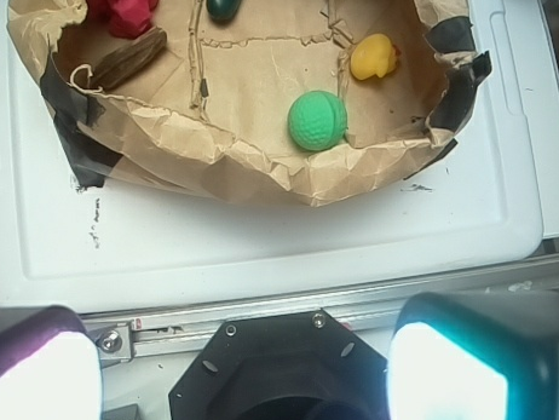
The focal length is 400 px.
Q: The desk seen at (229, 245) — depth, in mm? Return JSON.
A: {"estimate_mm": 285}
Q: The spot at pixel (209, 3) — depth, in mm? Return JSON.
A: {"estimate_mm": 280}
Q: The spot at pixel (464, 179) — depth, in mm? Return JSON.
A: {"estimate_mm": 307}
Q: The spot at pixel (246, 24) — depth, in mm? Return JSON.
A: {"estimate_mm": 292}
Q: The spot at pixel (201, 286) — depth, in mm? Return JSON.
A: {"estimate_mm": 282}
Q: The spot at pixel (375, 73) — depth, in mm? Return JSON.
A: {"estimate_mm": 283}
